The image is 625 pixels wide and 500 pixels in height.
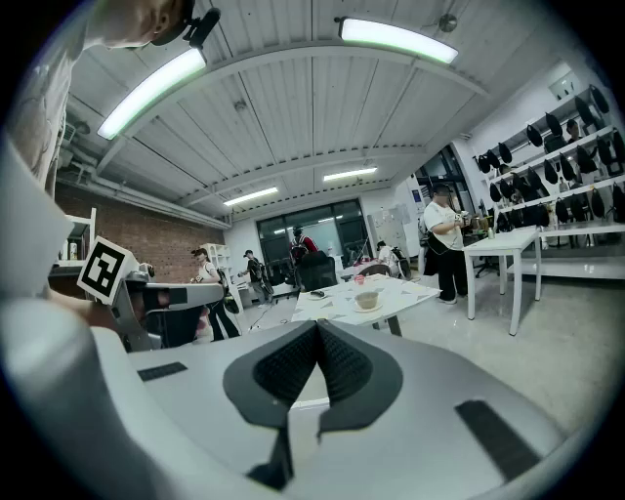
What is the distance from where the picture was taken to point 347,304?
0.764m

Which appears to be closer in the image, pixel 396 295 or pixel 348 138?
pixel 396 295

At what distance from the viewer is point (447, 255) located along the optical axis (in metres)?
1.480

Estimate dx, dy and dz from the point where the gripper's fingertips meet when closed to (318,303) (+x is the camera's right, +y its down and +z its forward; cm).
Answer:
(2.0, 29.6, 78.6)

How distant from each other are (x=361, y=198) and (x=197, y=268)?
16.434 feet

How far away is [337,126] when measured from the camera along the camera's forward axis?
1.935m

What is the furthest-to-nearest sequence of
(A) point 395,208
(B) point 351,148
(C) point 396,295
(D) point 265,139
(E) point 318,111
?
(A) point 395,208 > (B) point 351,148 > (D) point 265,139 > (E) point 318,111 > (C) point 396,295

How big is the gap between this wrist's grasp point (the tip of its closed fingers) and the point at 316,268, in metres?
1.826

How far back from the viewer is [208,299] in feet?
0.499

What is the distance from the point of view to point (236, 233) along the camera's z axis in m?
4.371

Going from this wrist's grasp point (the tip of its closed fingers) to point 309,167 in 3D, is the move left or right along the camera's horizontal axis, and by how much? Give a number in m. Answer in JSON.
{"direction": "left", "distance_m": 0.143}

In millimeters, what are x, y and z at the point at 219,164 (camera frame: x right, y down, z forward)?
(-1686, -1440, 2080)

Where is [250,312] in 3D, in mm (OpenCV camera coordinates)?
(-1600, 1576, 3217)

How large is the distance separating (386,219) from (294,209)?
2792 millimetres

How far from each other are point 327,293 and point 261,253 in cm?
377.8

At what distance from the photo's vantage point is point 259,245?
4.377 meters

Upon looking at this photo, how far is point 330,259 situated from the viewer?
1952 millimetres

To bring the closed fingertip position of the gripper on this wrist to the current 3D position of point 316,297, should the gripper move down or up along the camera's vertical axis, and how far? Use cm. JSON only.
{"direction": "down", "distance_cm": 29.7}

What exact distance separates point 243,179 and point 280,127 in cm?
128.4

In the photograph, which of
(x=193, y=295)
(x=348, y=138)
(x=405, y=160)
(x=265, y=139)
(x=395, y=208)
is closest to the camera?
(x=193, y=295)

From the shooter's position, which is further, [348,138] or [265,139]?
[348,138]

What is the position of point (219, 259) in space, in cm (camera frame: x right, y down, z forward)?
(-263.1, 31.2, 355.3)

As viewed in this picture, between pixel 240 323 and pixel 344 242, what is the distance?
351.5 cm

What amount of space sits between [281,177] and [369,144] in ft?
6.537

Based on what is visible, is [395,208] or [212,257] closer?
[212,257]

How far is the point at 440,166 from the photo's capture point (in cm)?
489.8

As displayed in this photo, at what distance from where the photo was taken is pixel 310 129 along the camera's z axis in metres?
1.908
